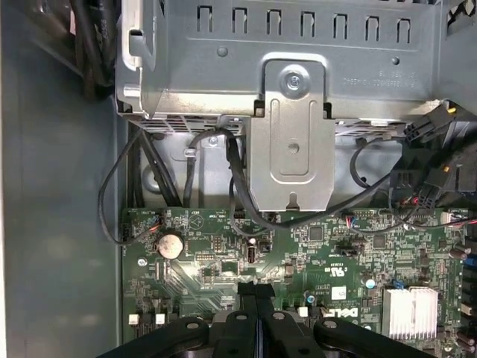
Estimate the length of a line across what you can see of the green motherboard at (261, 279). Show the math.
Physical span ≈ 30.4 cm
Opposite edges: (123, 273), (459, 289)
Span in pixels = sqrt((459 - 123)^2 + (289 - 273)^2) = 336 px
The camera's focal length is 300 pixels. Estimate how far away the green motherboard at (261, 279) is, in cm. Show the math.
Depth = focal length * physical span / span in pixels = 300 * 30.4 / 336 = 27.1 cm
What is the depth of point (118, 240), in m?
0.238
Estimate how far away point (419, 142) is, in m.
0.197
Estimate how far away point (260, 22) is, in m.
0.162
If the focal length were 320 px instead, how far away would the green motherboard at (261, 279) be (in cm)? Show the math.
Depth = focal length * physical span / span in pixels = 320 * 30.4 / 336 = 29.0 cm
